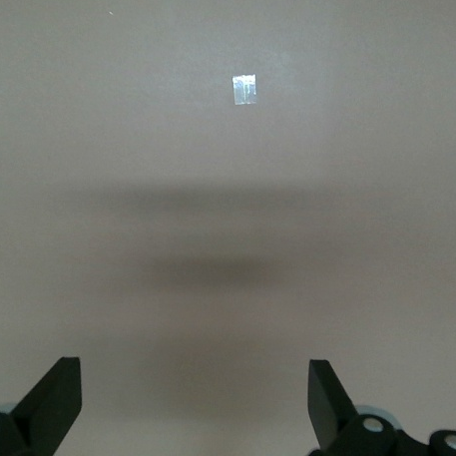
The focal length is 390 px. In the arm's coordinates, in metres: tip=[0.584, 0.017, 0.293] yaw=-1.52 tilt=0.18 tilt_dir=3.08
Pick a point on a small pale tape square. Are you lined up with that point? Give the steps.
Small pale tape square: at (242, 90)
Spot straight below the gripper: (216, 207)
Error right in the image ≈ 0.033 m
Error up in the image ≈ 0.130 m
Image right, in the arm's axes = (cos(yaw), sin(yaw)) = (cos(-1.52), sin(-1.52)) = (0.051, -0.999)
Image up, in the arm's axes = (-sin(yaw), cos(yaw)) = (0.999, 0.051)
Move = error right · image right + error up · image up = 0.033 · (0.051, -0.999) + 0.130 · (0.999, 0.051) = (0.132, -0.026) m
New position = tip + move = (0.584, 0.017) + (0.132, -0.026) = (0.716, -0.009) m
Distance to move = √(0.132² + (-0.026)²) = 0.135 m
Lined up (within 0.02 m)? 0.135 ≥ 0.02, so no
